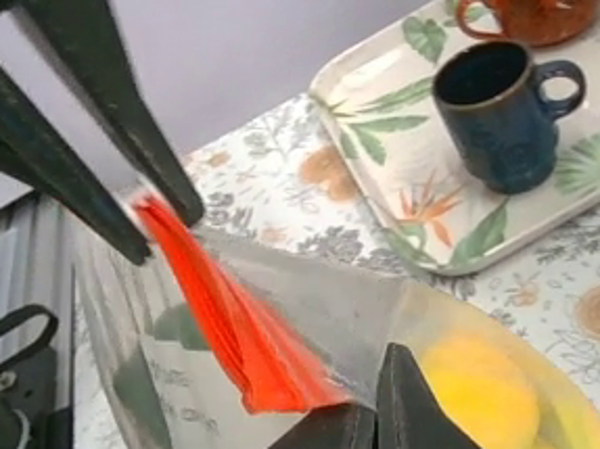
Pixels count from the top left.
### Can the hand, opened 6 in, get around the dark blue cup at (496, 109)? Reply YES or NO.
YES

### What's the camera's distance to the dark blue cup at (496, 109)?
The dark blue cup at (496, 109) sits about 468 mm away.

